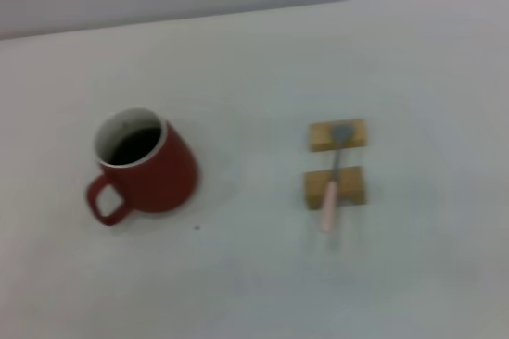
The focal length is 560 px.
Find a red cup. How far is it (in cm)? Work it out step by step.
Pixel: (154, 184)
Opposite edges: (122, 112), (149, 211)
Span in pixels = √((149 - 122)² + (211 - 112)²) = 103 px
Physical span ≈ 10.6 cm
Depth = focal length × physical span / span in pixels = 560 × 10.6 / 103 = 57.6 cm
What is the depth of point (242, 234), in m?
0.582
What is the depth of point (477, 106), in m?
0.608
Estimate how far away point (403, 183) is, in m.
0.577
